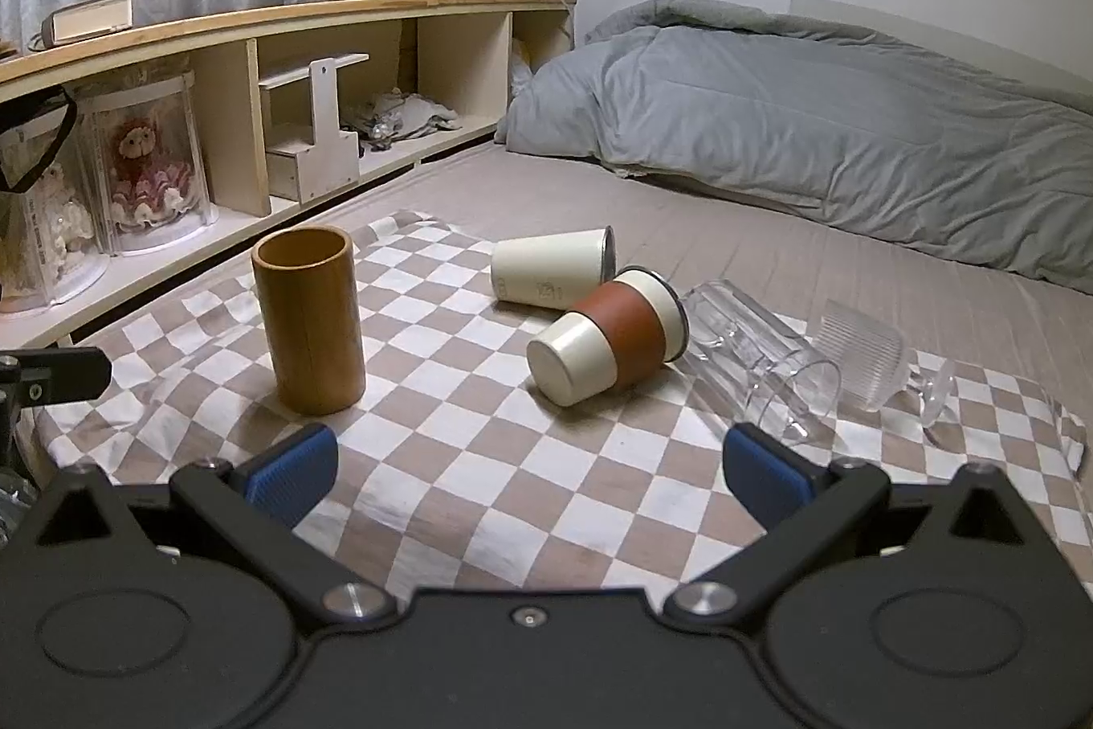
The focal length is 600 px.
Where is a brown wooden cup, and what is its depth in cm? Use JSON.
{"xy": [310, 319], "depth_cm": 37.6}
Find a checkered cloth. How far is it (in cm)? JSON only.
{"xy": [491, 446], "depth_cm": 39.6}
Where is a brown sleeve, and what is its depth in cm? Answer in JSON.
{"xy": [613, 331], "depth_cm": 42.4}
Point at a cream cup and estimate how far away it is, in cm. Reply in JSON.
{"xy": [552, 265], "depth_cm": 52.2}
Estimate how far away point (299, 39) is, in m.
0.900
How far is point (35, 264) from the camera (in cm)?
51.1
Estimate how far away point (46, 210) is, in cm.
52.0
